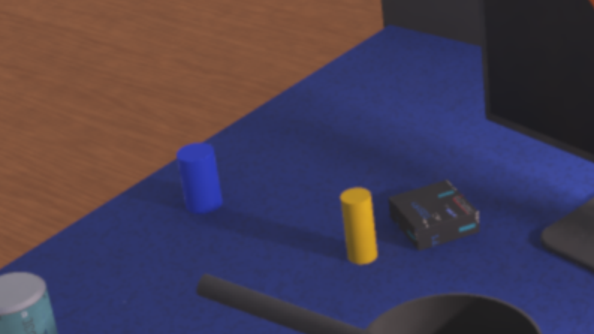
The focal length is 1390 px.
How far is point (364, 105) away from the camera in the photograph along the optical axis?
1858 millimetres

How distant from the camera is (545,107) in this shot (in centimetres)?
153.7

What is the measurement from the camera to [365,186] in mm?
1677

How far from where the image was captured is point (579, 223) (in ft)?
5.023

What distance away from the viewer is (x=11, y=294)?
1.348 metres

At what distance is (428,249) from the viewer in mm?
1543

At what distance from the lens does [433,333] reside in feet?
4.340

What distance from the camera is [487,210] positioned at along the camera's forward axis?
1.597 metres
